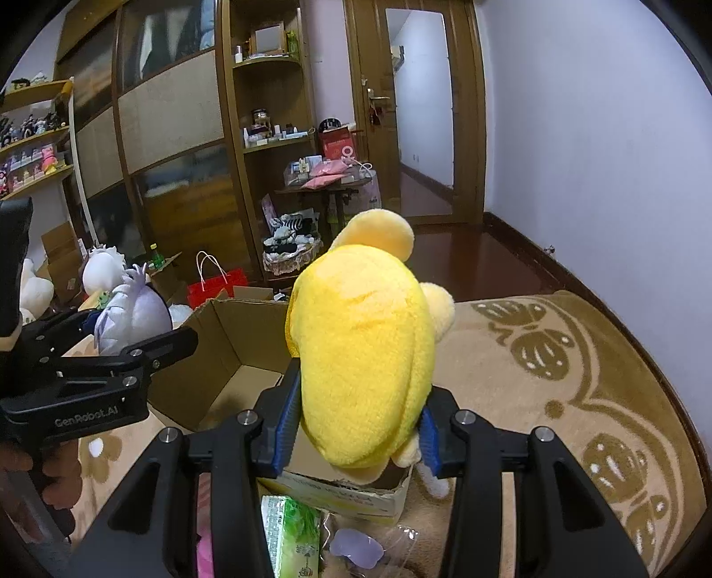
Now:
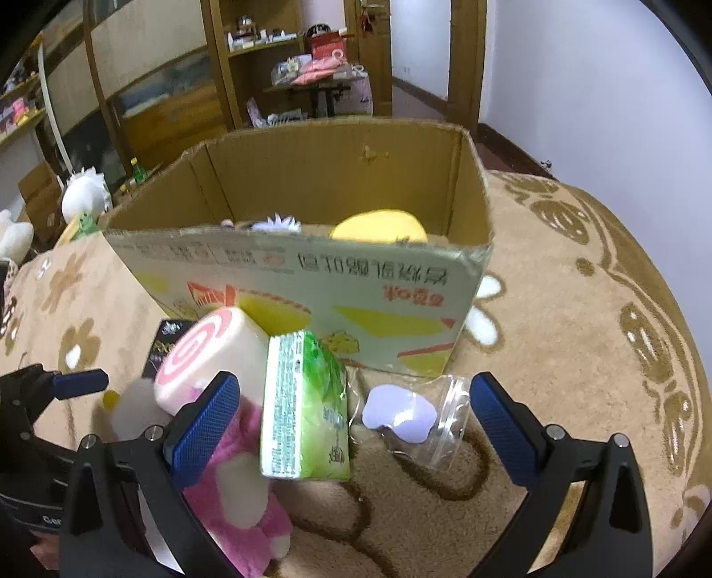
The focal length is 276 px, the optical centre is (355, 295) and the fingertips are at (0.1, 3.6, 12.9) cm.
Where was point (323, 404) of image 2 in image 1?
[296, 543]
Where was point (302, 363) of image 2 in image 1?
[283, 518]
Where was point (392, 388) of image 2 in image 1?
[353, 532]
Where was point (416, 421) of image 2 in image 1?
[367, 555]
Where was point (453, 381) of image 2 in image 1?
[402, 529]
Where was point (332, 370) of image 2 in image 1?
[307, 519]
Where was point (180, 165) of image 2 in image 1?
[189, 320]
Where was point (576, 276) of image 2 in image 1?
[541, 423]
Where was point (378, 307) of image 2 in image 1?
[334, 499]
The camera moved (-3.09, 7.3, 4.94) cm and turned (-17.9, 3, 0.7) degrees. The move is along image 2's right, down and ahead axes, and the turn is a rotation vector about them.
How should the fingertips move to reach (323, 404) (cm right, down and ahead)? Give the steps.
Same point in image 1: (296, 543)
Lens distortion: too large to triangulate
Depth by eye ≈ 12.2 cm
Right of the camera ≈ -1.5 cm
Down from the camera ≈ 5.2 cm
Offset = (right, down, depth) − fingertips = (-1.5, 5.2, 12.2) − (0.1, 3.6, 12.9) = (-1.6, 1.6, -0.7) cm
Would closing now pinch that exact spot? maybe
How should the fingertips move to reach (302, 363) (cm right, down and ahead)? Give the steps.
Same point in image 1: (283, 518)
Lens distortion: too large to triangulate
Depth by eye ≈ 12.6 cm
Right of the camera ≈ -2.5 cm
Down from the camera ≈ 3.3 cm
Offset = (right, down, depth) − fingertips = (-2.5, 3.3, 12.6) − (0.1, 3.6, 12.9) = (-2.6, -0.3, -0.3) cm
Would closing now pinch that exact spot? maybe
